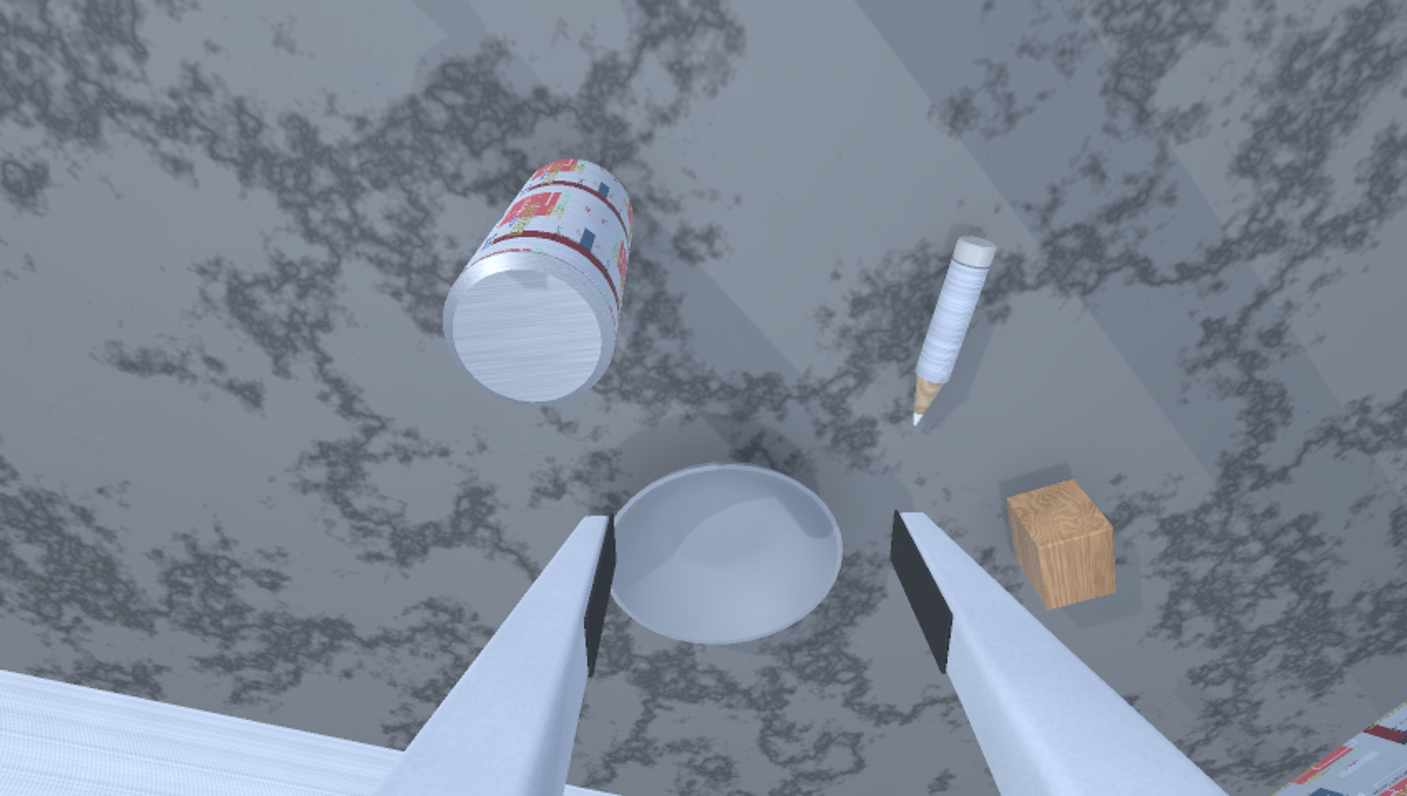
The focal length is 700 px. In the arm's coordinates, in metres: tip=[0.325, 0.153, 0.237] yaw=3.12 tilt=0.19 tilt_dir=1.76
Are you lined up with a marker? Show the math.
Marker: at (951, 319)
Going straight down, the gripper lands at: (707, 231)
Gap right in the image ≈ 0.120 m
Gap up in the image ≈ -0.041 m
Image right, in the arm's axes = (cos(yaw), sin(yaw)) = (cos(3.12), sin(3.12)) = (-1.000, 0.022)
Image up, in the arm's axes = (-sin(yaw), cos(yaw)) = (-0.022, -1.000)
Move = gap right · image right + gap up · image up = 0.120 · (-1.000, 0.022) + (-0.041) · (-0.022, -1.000) = (-0.119, 0.044) m
New position = tip + move = (0.325, 0.153) + (-0.119, 0.044) = (0.206, 0.197) m
Length of the move = √((-0.119)² + 0.044²) = 0.127 m
Lined up (within 0.02 m)? 0.127 ≥ 0.02, so no
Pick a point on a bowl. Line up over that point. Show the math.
Bowl: at (724, 553)
Going straight down, the gripper lands at: (707, 231)
Gap right in the image ≈ 0.009 m
Gap up in the image ≈ -0.205 m
Image right, in the arm's axes = (cos(yaw), sin(yaw)) = (cos(3.12), sin(3.12)) = (-1.000, 0.022)
Image up, in the arm's axes = (-sin(yaw), cos(yaw)) = (-0.022, -1.000)
Move = gap right · image right + gap up · image up = 0.009 · (-1.000, 0.022) + (-0.205) · (-0.022, -1.000) = (-0.004, 0.205) m
New position = tip + move = (0.325, 0.153) + (-0.004, 0.205) = (0.321, 0.358) m
Length of the move = √((-0.004)² + 0.205²) = 0.205 m
Lined up before the move (within 0.02 m)? 0.205 ≥ 0.02, so no
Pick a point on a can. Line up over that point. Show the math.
Can: at (545, 289)
Going straight down, the gripper lands at: (707, 231)
Gap right in the image ≈ -0.055 m
Gap up in the image ≈ 0.025 m, after correcting for the viewing angle (in raw pixels, the point is below the landing spot)
Image right, in the arm's axes = (cos(yaw), sin(yaw)) = (cos(3.12), sin(3.12)) = (-1.000, 0.022)
Image up, in the arm's axes = (-sin(yaw), cos(yaw)) = (-0.022, -1.000)
Move = gap right · image right + gap up · image up = -0.055 · (-1.000, 0.022) + 0.025 · (-0.022, -1.000) = (0.054, -0.026) m
New position = tip + move = (0.325, 0.153) + (0.054, -0.026) = (0.379, 0.127) m
Length of the move = √(0.054² + (-0.026)²) = 0.060 m
Lined up before the move (within 0.02 m)? 0.060 ≥ 0.02, so no
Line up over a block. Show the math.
Block: at (1062, 544)
Going straight down, the gripper lands at: (707, 231)
Gap right in the image ≈ 0.195 m
Gap up in the image ≈ -0.168 m
Image right, in the arm's axes = (cos(yaw), sin(yaw)) = (cos(3.12), sin(3.12)) = (-1.000, 0.022)
Image up, in the arm's axes = (-sin(yaw), cos(yaw)) = (-0.022, -1.000)
Move = gap right · image right + gap up · image up = 0.195 · (-1.000, 0.022) + (-0.168) · (-0.022, -1.000) = (-0.191, 0.172) m
New position = tip + move = (0.325, 0.153) + (-0.191, 0.172) = (0.134, 0.325) m
Length of the move = √((-0.191)² + 0.172²) = 0.257 m
Lined up before the move (within 0.02 m)? 0.257 ≥ 0.02, so no
